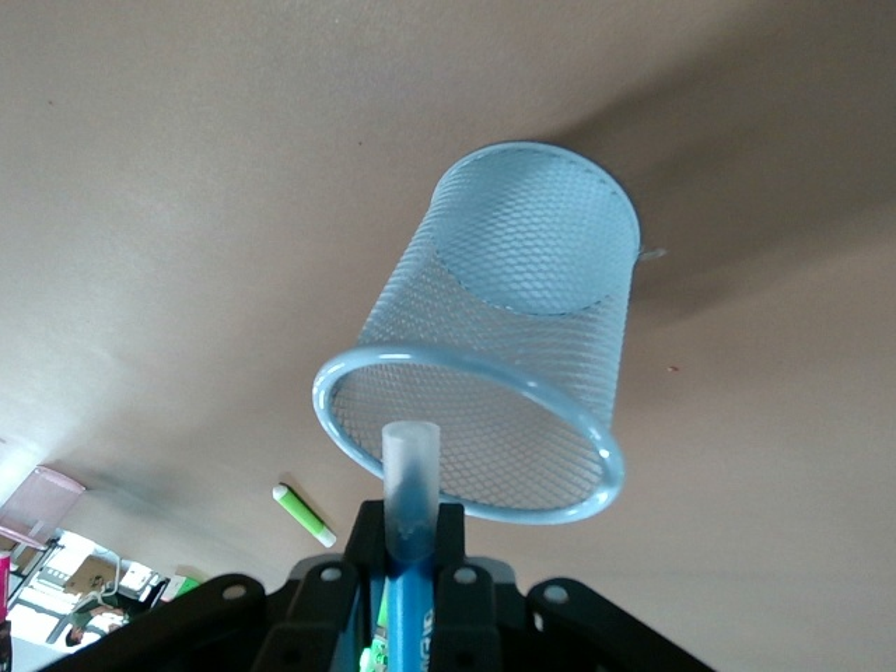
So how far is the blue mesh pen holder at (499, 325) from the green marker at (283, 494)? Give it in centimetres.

roughly 47.4 cm

